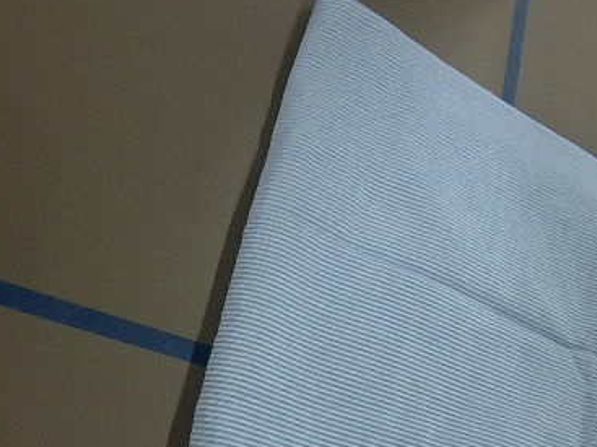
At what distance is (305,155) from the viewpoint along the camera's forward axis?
1.264 feet

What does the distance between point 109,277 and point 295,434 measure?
0.361 ft

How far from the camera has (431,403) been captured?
382 mm

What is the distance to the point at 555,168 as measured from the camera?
464 millimetres

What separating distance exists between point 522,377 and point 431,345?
0.209 ft

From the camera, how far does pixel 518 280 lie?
1.402ft

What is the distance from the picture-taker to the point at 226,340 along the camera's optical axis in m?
0.339

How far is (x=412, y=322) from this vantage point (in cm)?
38.8

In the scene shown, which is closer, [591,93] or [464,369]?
[464,369]

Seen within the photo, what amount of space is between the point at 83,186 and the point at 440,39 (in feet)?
0.770

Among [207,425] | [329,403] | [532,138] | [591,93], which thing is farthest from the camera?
[591,93]

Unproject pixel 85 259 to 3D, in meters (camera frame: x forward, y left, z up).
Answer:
(0.329, 0.092, -0.016)

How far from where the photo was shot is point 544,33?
500 millimetres

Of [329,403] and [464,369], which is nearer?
[329,403]

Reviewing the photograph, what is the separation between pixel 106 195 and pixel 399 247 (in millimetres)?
151

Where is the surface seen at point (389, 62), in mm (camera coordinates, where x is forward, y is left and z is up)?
(427, -51, 89)

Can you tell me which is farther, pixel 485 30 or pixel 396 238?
pixel 485 30

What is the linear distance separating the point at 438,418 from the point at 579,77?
0.259 metres

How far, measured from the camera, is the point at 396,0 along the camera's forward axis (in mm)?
451

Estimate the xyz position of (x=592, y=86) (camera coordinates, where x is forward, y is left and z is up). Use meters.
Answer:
(0.507, -0.196, 0.091)

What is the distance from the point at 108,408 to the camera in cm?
31.6

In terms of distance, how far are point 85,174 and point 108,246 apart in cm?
3.3

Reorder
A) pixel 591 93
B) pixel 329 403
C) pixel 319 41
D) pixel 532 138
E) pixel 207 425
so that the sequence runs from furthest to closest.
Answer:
pixel 591 93, pixel 532 138, pixel 319 41, pixel 329 403, pixel 207 425
